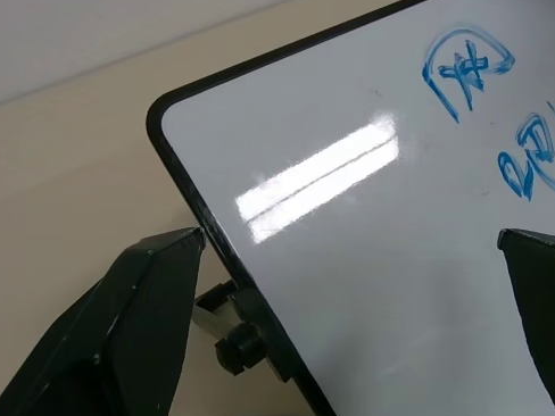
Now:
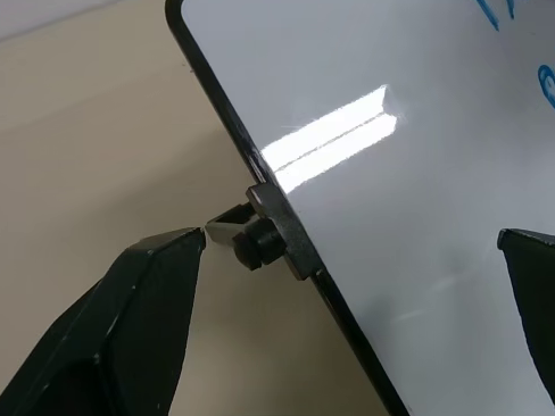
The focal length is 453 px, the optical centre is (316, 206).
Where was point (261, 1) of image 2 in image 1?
[236, 111]
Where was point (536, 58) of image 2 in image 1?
[495, 146]
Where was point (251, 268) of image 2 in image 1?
[234, 373]
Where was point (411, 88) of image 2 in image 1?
[380, 183]
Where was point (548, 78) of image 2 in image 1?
[508, 164]
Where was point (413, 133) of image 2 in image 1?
[384, 227]
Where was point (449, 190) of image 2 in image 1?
[421, 279]
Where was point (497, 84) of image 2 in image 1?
[460, 174]
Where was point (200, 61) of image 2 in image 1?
[181, 172]
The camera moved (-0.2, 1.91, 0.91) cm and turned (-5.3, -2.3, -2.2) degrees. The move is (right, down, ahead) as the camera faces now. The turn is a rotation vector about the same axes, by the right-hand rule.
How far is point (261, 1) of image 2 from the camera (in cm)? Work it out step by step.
Same point in image 1: (236, 111)
Lens distortion: small
Without the rotation = (236, 111) rotated by (5.3, 2.3, 2.2) degrees = (257, 64)
Disparity in y = 64 - 1 = 63 px
Pixels from centre = 64 - 206 = -142 px
Depth = (focal length * move down - pixels from centre * move ahead) / disparity = (453 * 1.91 - (-142) * 0.91) / 63 = (865.23 - (-129.22)) / 63 = 994.45 / 63 = 15.8 cm
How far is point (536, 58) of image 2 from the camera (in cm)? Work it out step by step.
Same point in image 1: (495, 146)
Lens distortion: small
Without the rotation = (495, 146) rotated by (5.3, 2.3, 2.2) degrees = (523, 109)
Disparity in y = 109 - 58 = 51 px
Pixels from centre = 109 - 206 = -97 px
Depth = (focal length * move down - pixels from centre * move ahead) / disparity = (453 * 1.91 - (-97) * 0.91) / 51 = (865.23 - (-88.27)) / 51 = 953.5 / 51 = 18.7 cm
